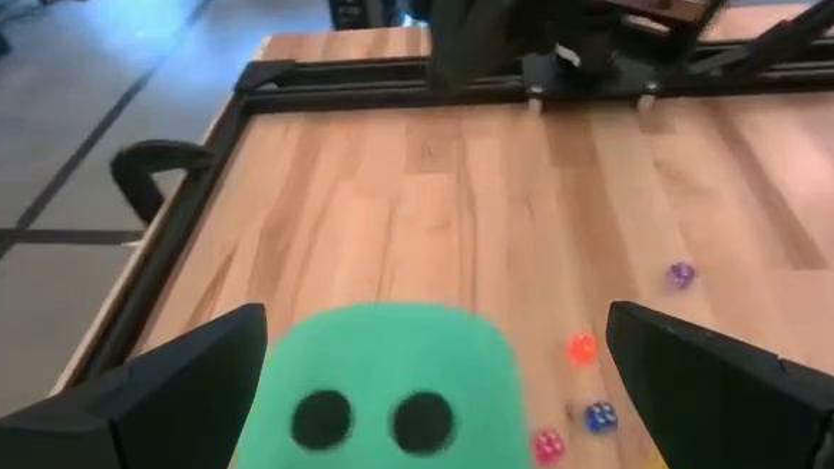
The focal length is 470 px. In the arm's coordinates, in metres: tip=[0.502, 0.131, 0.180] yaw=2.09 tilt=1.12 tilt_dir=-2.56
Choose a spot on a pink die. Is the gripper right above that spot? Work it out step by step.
Pink die: pixel (546, 441)
Spot straight below the gripper: (451, 377)
Gap right in the image ≈ 0.047 m
Gap up in the image ≈ 0.039 m, after correcting for the viewing angle (in raw pixels, the point is below the landing spot)
Image right, in the arm's axes = (cos(yaw), sin(yaw)) = (cos(2.09), sin(2.09)) = (-0.496, 0.868)
Image up, in the arm's axes = (-sin(yaw), cos(yaw)) = (-0.868, -0.496)
Move = gap right · image right + gap up · image up = 0.047 · (-0.496, 0.868) + 0.039 · (-0.868, -0.496) = (-0.057, 0.021) m
Goal = tip + move = (0.502, 0.131) + (-0.057, 0.021) = (0.445, 0.152) m
Distance to move = √((-0.057)² + 0.021²) = 0.061 m
Lined up (within 0.02 m)? 0.061 ≥ 0.02, so no
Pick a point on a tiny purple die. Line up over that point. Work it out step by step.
Tiny purple die: pixel (682, 271)
Spot straight below the gripper: (451, 377)
Gap right in the image ≈ 0.161 m
Gap up in the image ≈ 0.142 m
Image right, in the arm's axes = (cos(yaw), sin(yaw)) = (cos(2.09), sin(2.09)) = (-0.496, 0.868)
Image up, in the arm's axes = (-sin(yaw), cos(yaw)) = (-0.868, -0.496)
Move = gap right · image right + gap up · image up = 0.161 · (-0.496, 0.868) + 0.142 · (-0.868, -0.496) = (-0.203, 0.069) m
Goal = tip + move = (0.502, 0.131) + (-0.203, 0.069) = (0.299, 0.200) m
Distance to move = √((-0.203)² + 0.069²) = 0.214 m
Already lined up (within 0.02 m)? 0.214 ≥ 0.02, so no
